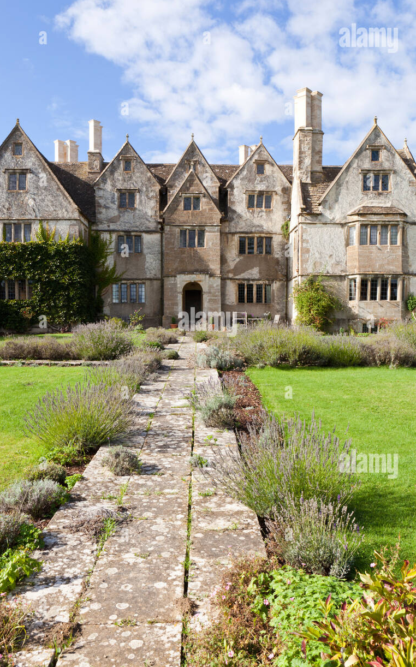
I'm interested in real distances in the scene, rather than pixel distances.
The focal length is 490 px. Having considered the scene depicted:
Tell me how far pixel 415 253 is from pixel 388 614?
28.2m

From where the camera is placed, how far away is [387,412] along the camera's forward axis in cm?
939

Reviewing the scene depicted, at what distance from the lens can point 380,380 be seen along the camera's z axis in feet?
42.6

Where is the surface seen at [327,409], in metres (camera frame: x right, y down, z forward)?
(2.32, 1.47, 9.46)

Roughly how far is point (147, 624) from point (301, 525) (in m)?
1.46

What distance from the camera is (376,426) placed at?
27.2 feet

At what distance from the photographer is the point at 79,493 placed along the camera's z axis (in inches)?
192

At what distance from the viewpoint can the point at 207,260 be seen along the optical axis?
29.0 metres

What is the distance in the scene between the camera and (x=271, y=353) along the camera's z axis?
49.0 ft

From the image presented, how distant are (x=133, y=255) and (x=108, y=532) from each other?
26515 mm

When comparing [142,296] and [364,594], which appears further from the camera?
[142,296]

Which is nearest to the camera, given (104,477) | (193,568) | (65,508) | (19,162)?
(193,568)

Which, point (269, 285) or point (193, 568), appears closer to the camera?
point (193, 568)

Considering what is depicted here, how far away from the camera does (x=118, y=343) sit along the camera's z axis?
15447 mm

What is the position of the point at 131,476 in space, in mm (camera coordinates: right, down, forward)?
(-852, 1585, 5373)

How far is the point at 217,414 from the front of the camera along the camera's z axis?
7.56 metres

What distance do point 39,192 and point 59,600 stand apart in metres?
27.4

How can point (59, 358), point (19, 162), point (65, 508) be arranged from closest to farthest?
point (65, 508) < point (59, 358) < point (19, 162)

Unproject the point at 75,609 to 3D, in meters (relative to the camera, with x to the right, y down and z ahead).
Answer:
(-0.83, 1.72, 3.00)

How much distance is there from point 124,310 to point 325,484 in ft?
84.4

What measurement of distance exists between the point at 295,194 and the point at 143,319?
1156cm

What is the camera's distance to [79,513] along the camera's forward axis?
434 cm

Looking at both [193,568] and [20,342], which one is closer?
[193,568]
